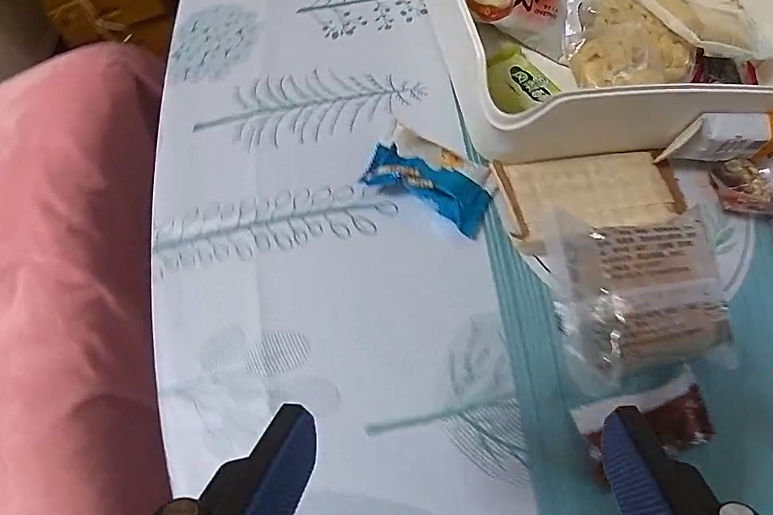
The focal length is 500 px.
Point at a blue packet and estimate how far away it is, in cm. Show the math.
Pixel: (454, 196)
Opposite edges: (373, 156), (484, 214)
Span in pixels = √((484 - 373)² + (214 - 156)²) = 125 px
Real span ≈ 7.6 cm
Distance = focal length × real span / span in pixels = 500 × 7.6 / 125 = 30.4 cm
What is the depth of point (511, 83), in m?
0.320
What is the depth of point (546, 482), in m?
0.269
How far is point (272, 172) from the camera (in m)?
0.304
